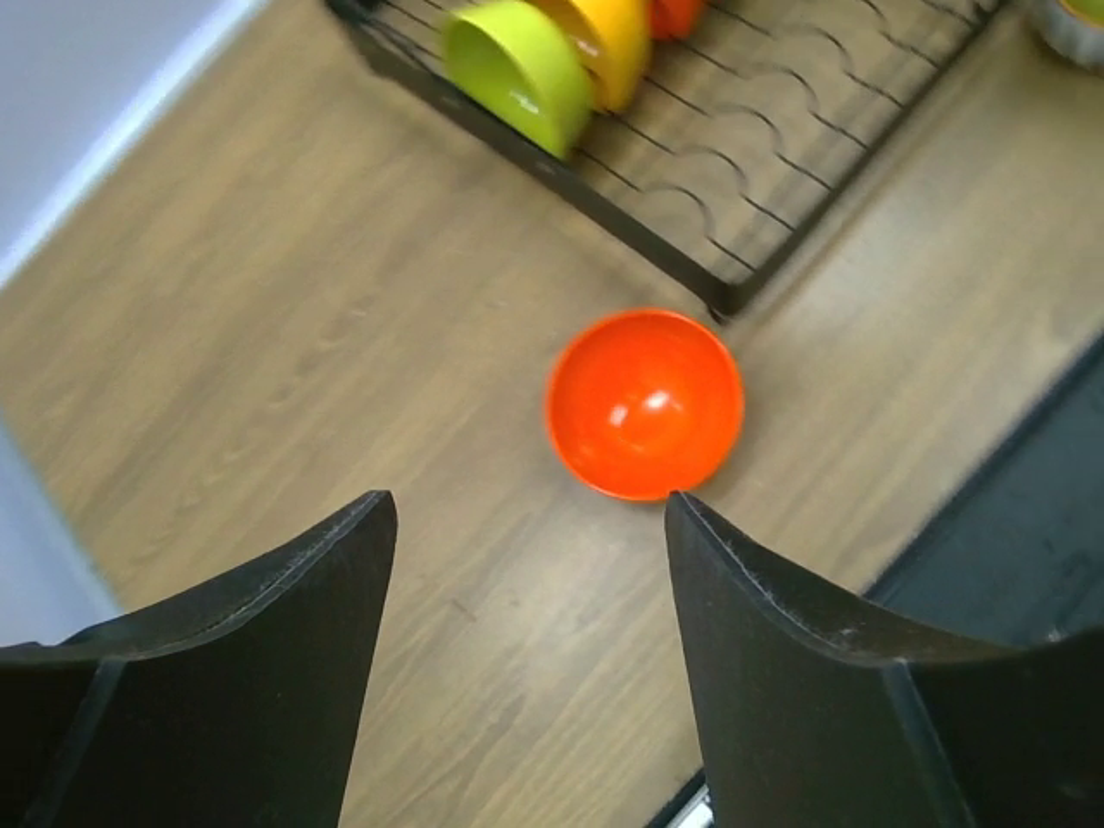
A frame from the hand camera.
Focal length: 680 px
Operator: What's the red-orange bowl at (647, 402)'s width?
(A) 11.6 cm
(B) 8.1 cm
(C) 5.7 cm
(D) 4.0 cm
Robot: A
Operator: Length of the straight line joining the red-orange bowl at (647, 402) and the dish rack at (708, 294)?
(A) 7.7 cm
(B) 51.0 cm
(C) 14.5 cm
(D) 27.2 cm
Robot: A
Operator: Which lies at a shorter distance from the camera: the yellow bowl at (604, 42) or the bench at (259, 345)?
(A) the bench
(B) the yellow bowl
Robot: B
